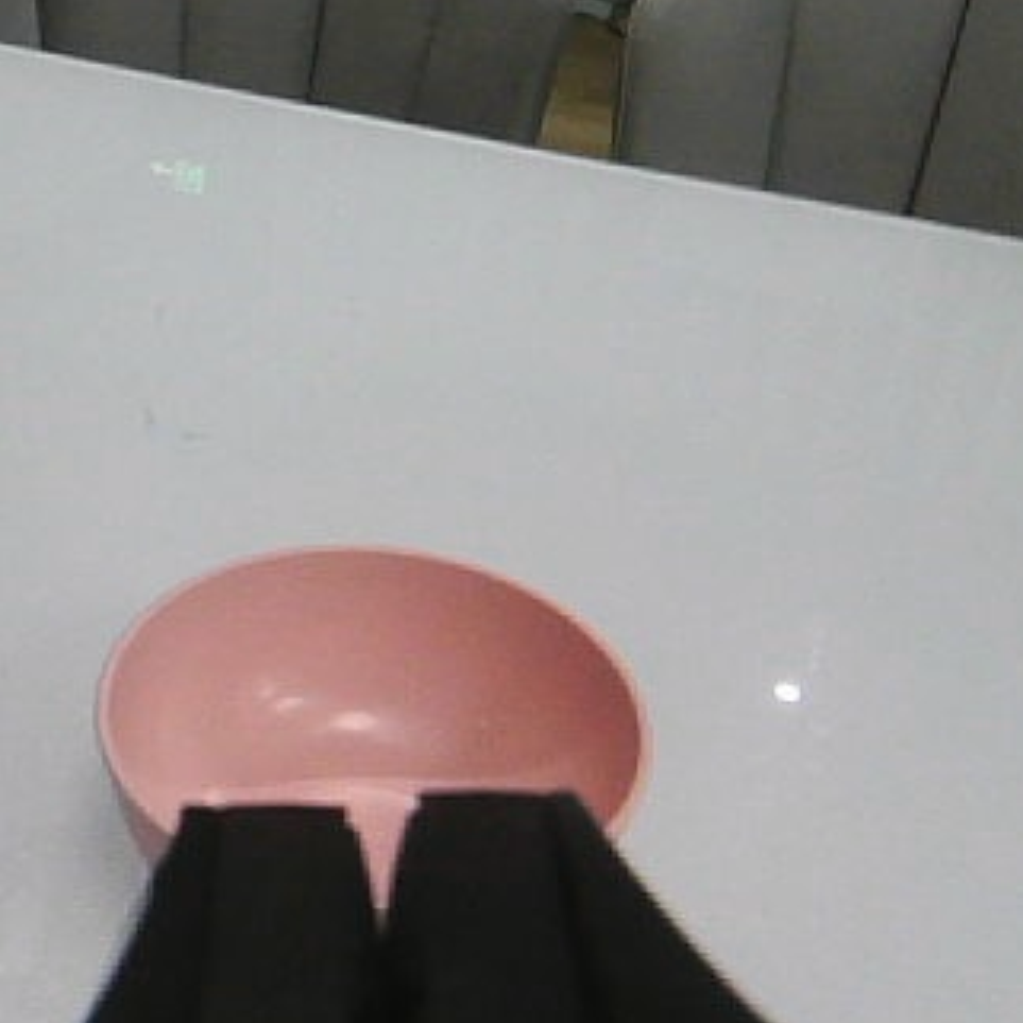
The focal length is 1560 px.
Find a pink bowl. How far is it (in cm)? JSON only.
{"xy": [342, 677], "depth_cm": 45.3}
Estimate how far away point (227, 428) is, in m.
0.61
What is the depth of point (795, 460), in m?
0.62
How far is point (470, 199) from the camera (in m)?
0.84
